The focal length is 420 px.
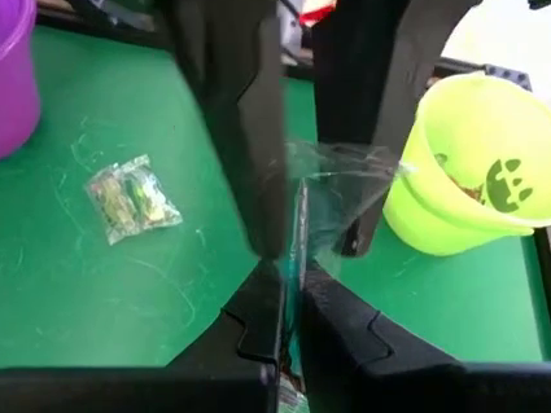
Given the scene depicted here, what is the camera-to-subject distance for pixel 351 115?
4.34 inches

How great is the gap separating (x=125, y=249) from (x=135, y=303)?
0.050 metres

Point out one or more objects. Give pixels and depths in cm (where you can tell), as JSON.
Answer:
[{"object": "film", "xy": [349, 189]}, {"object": "wrapper", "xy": [296, 258], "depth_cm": 9.9}]

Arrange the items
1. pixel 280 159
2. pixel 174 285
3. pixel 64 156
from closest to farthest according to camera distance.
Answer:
1. pixel 280 159
2. pixel 174 285
3. pixel 64 156

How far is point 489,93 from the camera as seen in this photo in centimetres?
39.4

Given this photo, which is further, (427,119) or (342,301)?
(427,119)

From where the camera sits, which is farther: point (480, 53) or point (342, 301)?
point (480, 53)

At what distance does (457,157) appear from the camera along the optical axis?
1.490 ft

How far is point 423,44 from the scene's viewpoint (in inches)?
3.93

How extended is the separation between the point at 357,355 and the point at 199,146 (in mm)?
386

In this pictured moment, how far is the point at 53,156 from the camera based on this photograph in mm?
391

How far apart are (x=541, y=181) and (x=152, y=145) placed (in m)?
0.368

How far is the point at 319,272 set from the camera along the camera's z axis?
0.094 metres

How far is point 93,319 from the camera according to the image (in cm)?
33.3

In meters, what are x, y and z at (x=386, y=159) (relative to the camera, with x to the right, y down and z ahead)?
(0.026, -0.011, 0.101)

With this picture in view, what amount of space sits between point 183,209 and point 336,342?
0.340 m

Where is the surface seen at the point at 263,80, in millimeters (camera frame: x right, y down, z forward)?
(-3, -26, 88)

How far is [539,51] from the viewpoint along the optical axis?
6.773 ft
